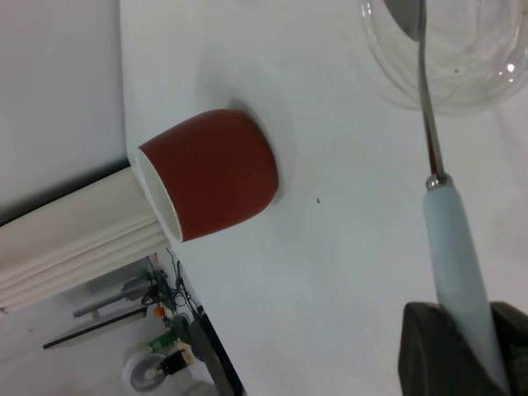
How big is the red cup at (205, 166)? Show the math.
Actual size ≈ 8.8 cm
Edges: (184, 122), (233, 224)
Size in pixels = √((233 - 184)² + (224 - 122)²) = 113 px
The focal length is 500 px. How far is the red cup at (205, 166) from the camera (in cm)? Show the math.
Distance from the camera = focal length × actual size / size in pixels = 500 × 8.8 / 113 = 38.9 cm
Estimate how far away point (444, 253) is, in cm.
12.1
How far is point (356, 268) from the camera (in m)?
0.349
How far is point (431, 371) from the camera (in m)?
0.092
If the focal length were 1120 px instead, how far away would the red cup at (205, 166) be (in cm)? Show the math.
Distance from the camera = focal length × actual size / size in pixels = 1120 × 8.8 / 113 = 87.2 cm
